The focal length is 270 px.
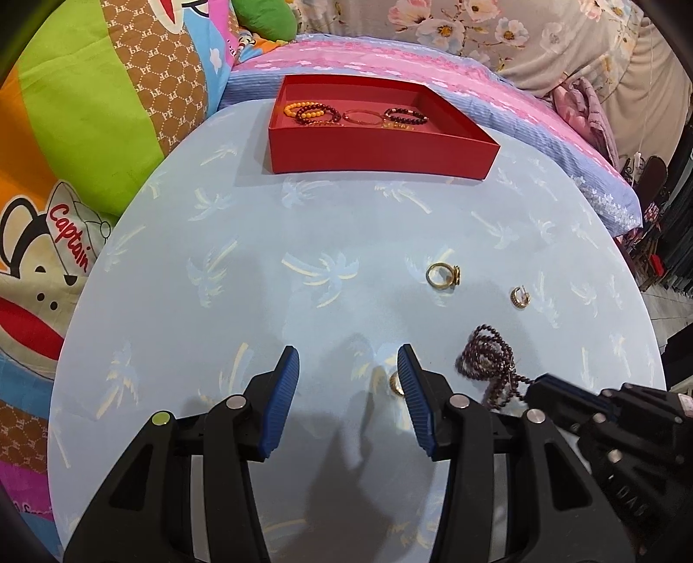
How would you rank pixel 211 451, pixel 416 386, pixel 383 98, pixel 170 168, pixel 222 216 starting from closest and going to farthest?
pixel 211 451 → pixel 416 386 → pixel 222 216 → pixel 170 168 → pixel 383 98

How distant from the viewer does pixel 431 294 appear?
0.176 meters

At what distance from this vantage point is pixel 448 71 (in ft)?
2.025

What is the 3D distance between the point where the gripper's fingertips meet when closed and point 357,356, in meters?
0.021

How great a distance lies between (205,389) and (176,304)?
0.205 feet

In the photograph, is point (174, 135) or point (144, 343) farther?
point (174, 135)

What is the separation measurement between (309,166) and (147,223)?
0.162 m

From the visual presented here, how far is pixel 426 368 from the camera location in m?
0.147

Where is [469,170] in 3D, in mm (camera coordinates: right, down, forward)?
(138, -124, 257)

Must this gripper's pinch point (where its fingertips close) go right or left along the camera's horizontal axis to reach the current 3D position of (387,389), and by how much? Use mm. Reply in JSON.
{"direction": "right", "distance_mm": 23}

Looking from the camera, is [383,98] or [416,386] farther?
[383,98]

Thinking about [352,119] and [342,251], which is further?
[352,119]

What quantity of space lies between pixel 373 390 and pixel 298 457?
0.182 feet

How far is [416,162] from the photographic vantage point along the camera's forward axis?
0.801 ft

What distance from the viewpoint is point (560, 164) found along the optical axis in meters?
0.436

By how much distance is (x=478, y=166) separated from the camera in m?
0.252

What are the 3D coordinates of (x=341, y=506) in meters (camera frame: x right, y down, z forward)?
(-0.002, 0.115, 0.100)

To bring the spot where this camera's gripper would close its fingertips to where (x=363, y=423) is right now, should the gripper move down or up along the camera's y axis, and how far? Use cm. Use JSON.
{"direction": "down", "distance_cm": 4.1}

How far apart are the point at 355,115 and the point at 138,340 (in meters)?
0.379

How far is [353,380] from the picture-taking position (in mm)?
140

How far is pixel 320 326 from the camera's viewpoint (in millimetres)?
156

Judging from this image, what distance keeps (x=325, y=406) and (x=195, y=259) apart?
0.136 meters

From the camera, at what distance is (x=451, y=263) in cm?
19.3

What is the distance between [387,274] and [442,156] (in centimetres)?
15.2

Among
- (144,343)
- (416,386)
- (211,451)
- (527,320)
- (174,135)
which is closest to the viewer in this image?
(211,451)

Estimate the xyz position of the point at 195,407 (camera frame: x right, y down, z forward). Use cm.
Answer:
(-8.5, 7.1, 12.0)

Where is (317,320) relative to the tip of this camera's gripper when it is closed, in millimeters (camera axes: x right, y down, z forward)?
(-17, -11, 28)
